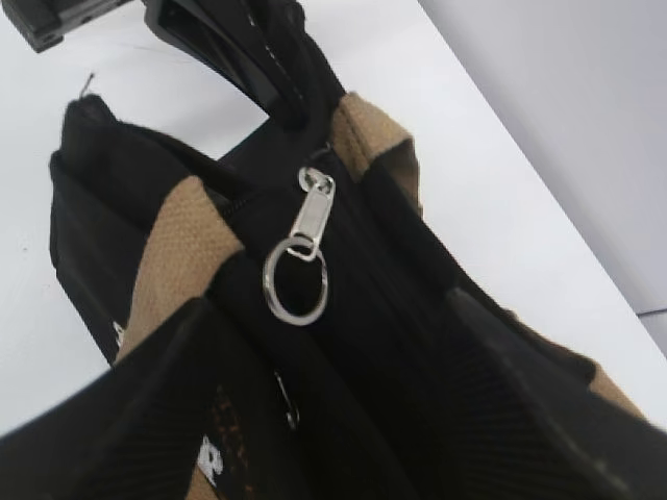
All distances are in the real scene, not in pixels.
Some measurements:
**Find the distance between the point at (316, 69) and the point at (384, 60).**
Roughly 24.1cm

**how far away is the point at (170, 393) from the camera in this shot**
Roughly 9.0cm

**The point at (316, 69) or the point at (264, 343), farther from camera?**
The point at (316, 69)

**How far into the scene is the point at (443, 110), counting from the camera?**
Roughly 41.5cm

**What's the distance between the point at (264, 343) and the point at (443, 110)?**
Roughly 31.7cm

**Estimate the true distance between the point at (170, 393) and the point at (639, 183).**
Roughly 40.1cm

